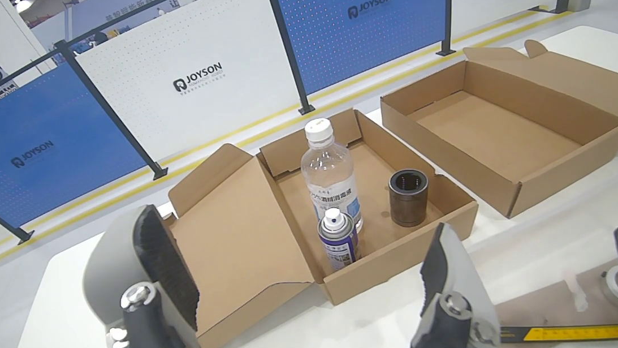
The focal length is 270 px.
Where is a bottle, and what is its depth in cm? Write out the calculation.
Position in the image: (328, 167)
Opposite edges: (305, 180), (353, 173)
Size in the image = √((353 − 305)² + (180 − 173)²) = 49 px
Physical size ≈ 5.9 cm
Distance from the camera = focal length × physical size ÷ size in the image = 270 × 5.9 ÷ 49 = 32.5 cm
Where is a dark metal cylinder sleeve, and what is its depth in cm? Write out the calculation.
Position in the image: (408, 185)
Opposite edges: (408, 169), (408, 226)
Size in the image = 226 − 169 = 57 px
Physical size ≈ 8.1 cm
Distance from the camera = focal length × physical size ÷ size in the image = 270 × 8.1 ÷ 57 = 38.4 cm
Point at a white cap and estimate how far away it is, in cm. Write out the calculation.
Position in the image: (318, 132)
Opposite edges: (305, 136), (332, 128)
Size in the image = √((332 − 305)² + (136 − 128)²) = 28 px
Physical size ≈ 3.0 cm
Distance from the camera = focal length × physical size ÷ size in the image = 270 × 3.0 ÷ 28 = 28.9 cm
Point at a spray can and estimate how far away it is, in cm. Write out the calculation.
Position in the image: (338, 233)
Opposite edges: (322, 243), (356, 231)
Size in the image = √((356 − 322)² + (243 − 231)²) = 36 px
Physical size ≈ 4.1 cm
Distance from the camera = focal length × physical size ÷ size in the image = 270 × 4.1 ÷ 36 = 30.8 cm
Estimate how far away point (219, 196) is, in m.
0.505
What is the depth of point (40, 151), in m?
2.096
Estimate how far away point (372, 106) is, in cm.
214.7
